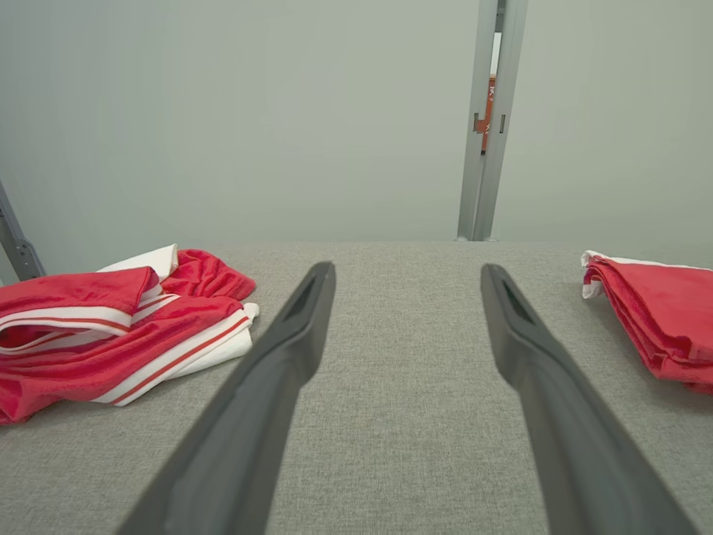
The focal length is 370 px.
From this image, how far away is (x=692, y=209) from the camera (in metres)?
0.719

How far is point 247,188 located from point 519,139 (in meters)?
0.553

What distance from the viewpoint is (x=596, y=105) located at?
2.075 feet

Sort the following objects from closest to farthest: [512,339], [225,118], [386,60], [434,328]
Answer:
[512,339], [434,328], [386,60], [225,118]

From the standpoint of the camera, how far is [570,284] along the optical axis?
35.8cm

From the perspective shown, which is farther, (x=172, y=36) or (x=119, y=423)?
(x=172, y=36)

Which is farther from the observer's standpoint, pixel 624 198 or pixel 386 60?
pixel 624 198

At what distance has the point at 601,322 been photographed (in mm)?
302

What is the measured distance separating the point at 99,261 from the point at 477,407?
905 millimetres

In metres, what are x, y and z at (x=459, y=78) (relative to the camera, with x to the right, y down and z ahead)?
(0.187, -0.345, 0.630)

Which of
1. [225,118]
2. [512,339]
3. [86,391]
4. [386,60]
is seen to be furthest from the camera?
[225,118]

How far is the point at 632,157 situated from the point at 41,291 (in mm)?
915

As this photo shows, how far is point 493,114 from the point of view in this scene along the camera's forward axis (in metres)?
0.657

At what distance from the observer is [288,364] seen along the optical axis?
0.077 metres

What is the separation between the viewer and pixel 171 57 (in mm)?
644

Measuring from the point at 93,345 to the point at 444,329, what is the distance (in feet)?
0.862

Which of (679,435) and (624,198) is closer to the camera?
(679,435)

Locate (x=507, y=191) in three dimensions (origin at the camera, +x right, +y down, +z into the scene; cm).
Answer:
(31.7, -16.0, 72.7)

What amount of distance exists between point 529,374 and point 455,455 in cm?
17.0

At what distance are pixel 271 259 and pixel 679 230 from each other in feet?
2.939

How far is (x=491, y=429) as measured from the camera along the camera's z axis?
0.226 metres

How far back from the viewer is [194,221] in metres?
0.797

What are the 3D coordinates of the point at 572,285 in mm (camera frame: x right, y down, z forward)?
(226, 19, 358)
